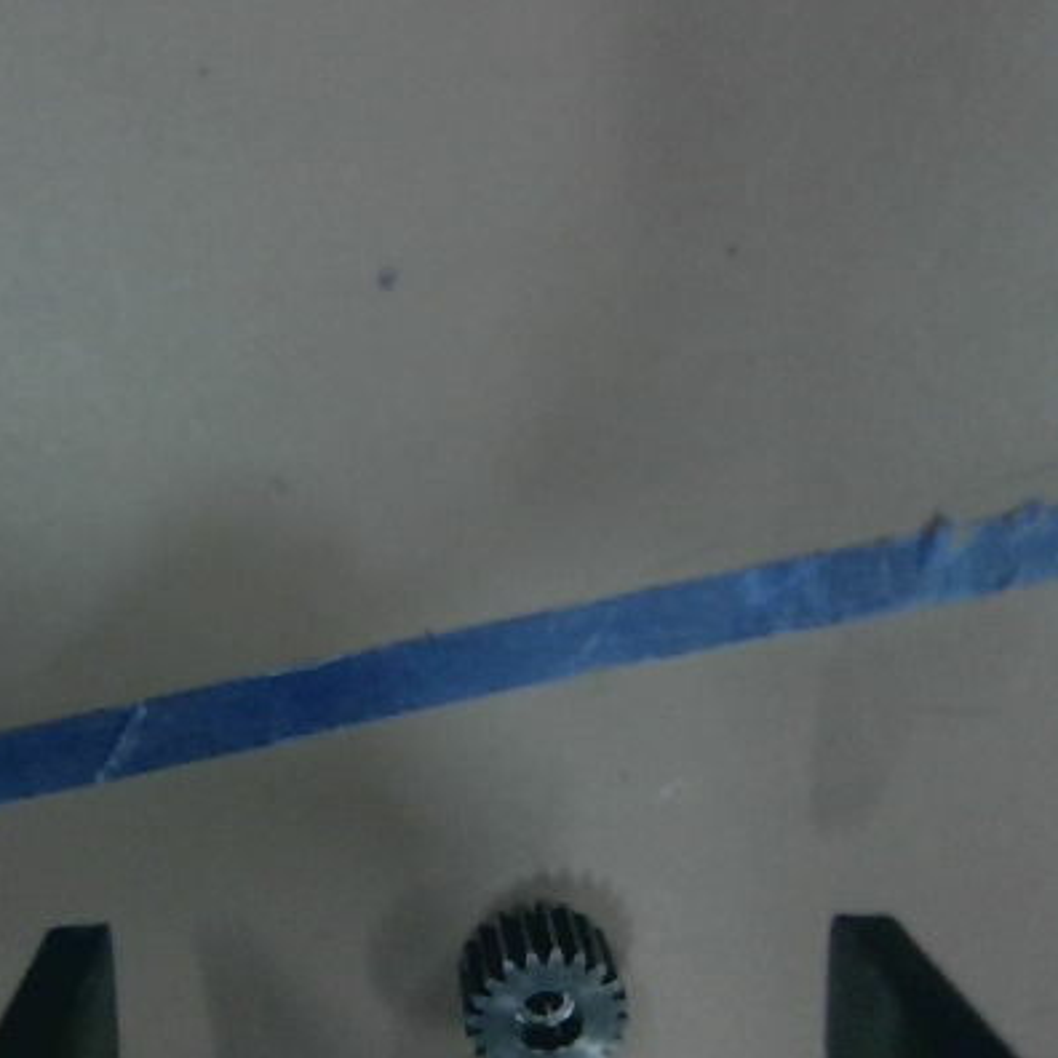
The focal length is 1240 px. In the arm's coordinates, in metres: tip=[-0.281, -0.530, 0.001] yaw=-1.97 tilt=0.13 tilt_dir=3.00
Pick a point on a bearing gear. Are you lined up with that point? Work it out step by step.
Bearing gear: pixel (541, 1019)
Going straight down, the gripper lands at: (455, 907)
Error right in the picture ≈ 0.011 m
Error up in the picture ≈ -0.013 m
Picture right, in the arm's axes = (cos(yaw), sin(yaw)) = (cos(-1.97), sin(-1.97)) = (-0.389, -0.921)
Picture up, in the arm's axes = (-sin(yaw), cos(yaw)) = (0.921, -0.389)
Move = error right × picture right + error up × picture up = 0.011 × (-0.389, -0.921) + (-0.013) × (0.921, -0.389) = (-0.016, -0.005) m
New position = tip + move = (-0.281, -0.530) + (-0.016, -0.005) = (-0.297, -0.535) m
Distance to move = √((-0.016)² + (-0.005)²) = 0.017 m
Lined up (within 0.02 m)? 0.017 < 0.02, so yes
